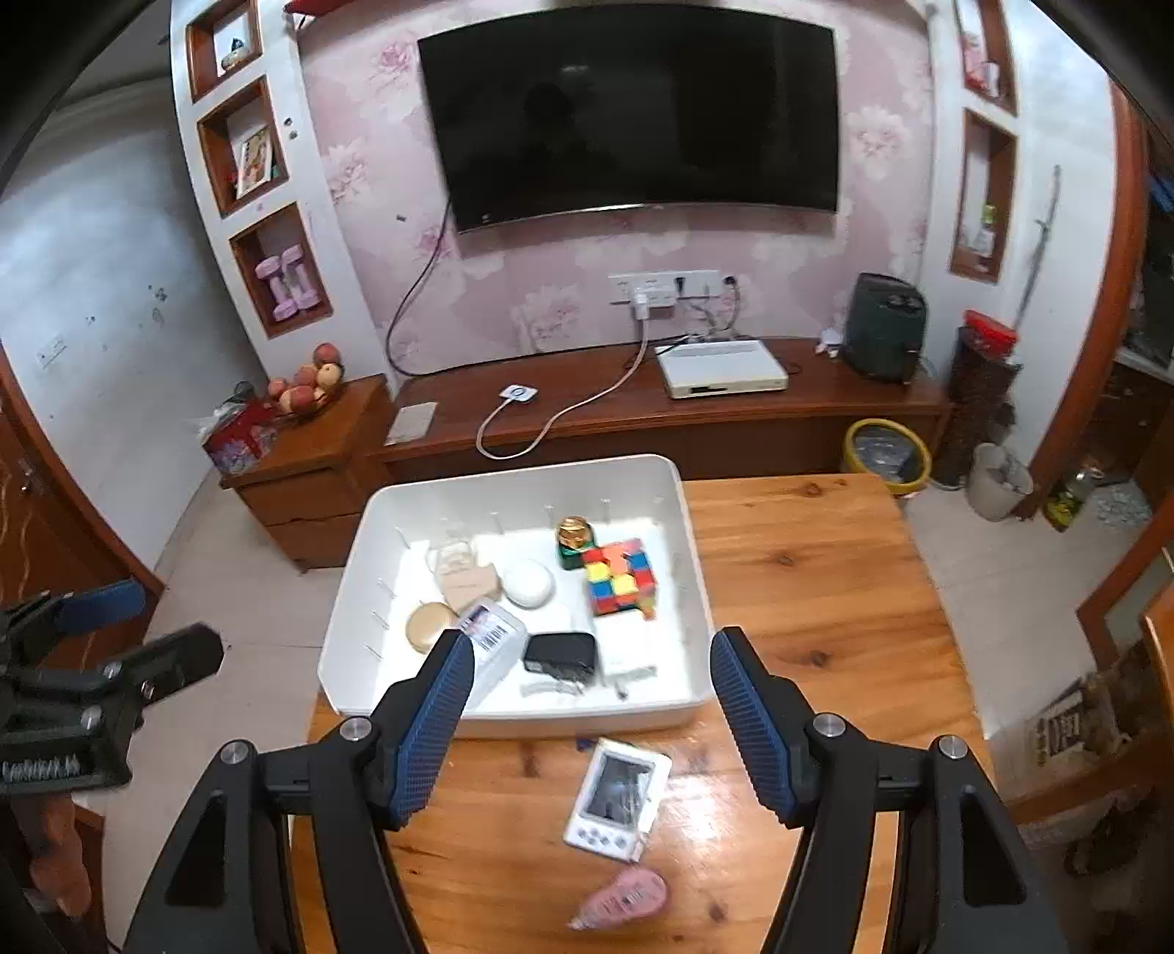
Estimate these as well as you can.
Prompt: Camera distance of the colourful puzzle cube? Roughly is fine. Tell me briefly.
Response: Estimated at 37 centimetres.

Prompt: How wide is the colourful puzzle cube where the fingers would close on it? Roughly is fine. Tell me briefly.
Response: About 5 centimetres across.

